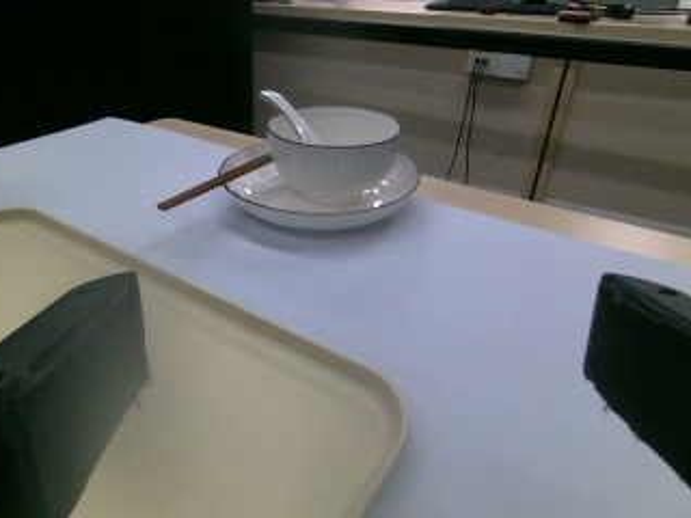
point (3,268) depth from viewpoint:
32 cm
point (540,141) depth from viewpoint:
153 cm
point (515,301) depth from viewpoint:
32 cm
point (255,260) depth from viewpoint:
35 cm
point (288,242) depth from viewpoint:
38 cm
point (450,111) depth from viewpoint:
160 cm
